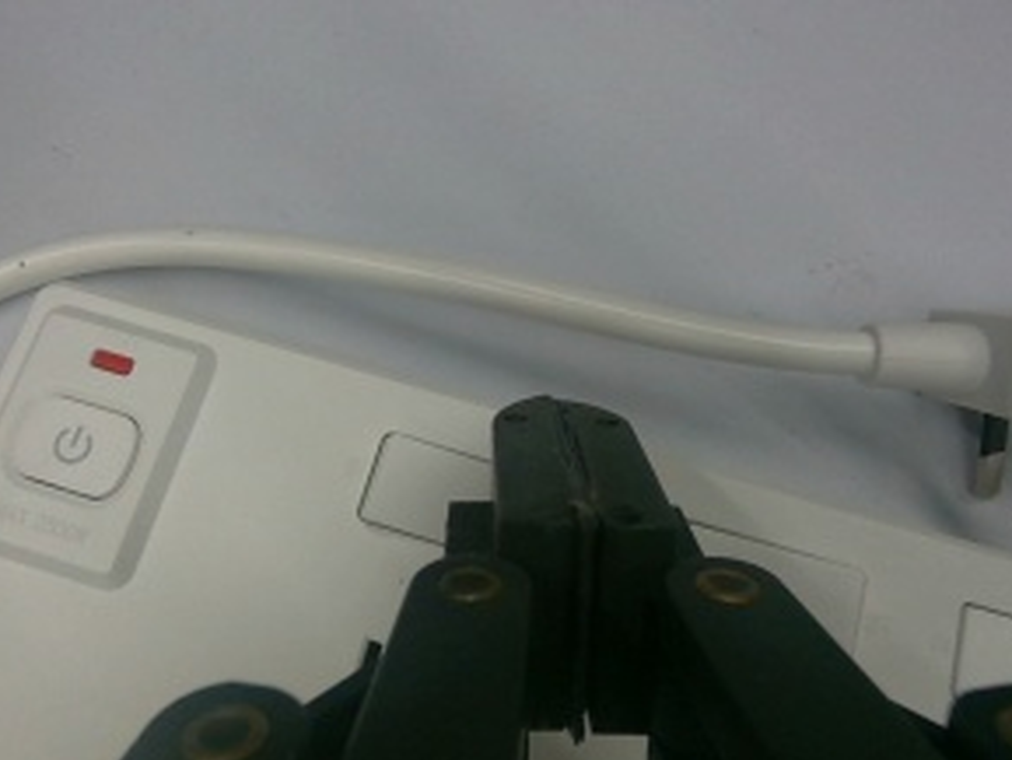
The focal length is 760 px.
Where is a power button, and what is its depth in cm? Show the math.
Position in the image: (75, 439)
Opposite edges: (60, 489), (89, 403)
Size in the image = √((89 − 60)² + (489 − 403)²) = 91 px
True size ≈ 1.3 cm
Depth = focal length × true size / size in the image = 760 × 1.3 / 91 = 10.9 cm
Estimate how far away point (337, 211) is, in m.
0.15
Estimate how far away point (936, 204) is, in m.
0.15
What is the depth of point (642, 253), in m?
0.15
